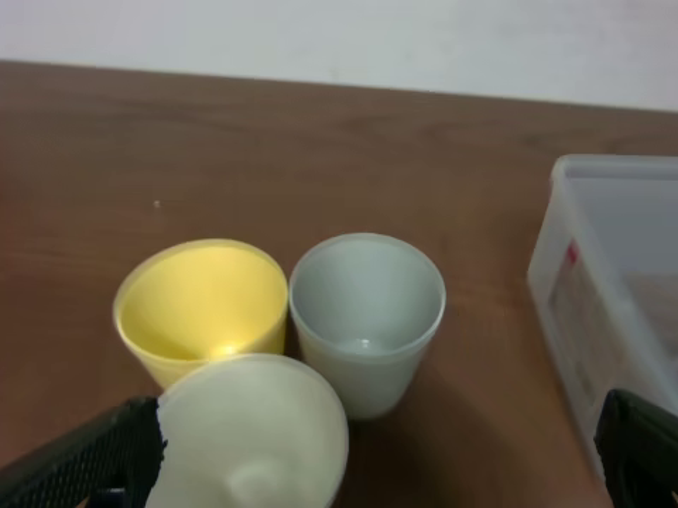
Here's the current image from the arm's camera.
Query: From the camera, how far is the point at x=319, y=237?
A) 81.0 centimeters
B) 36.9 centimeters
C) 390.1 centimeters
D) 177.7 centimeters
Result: B)
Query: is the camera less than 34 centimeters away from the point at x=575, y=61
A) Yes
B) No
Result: B)
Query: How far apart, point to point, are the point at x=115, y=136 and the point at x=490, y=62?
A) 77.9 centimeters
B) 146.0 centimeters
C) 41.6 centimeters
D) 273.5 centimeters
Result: C)
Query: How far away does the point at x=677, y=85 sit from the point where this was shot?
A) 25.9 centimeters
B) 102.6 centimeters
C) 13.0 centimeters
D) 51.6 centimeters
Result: D)
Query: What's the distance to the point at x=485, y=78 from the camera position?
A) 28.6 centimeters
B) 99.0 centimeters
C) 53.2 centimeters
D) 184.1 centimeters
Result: C)
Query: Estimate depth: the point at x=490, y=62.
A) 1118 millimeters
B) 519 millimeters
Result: B)
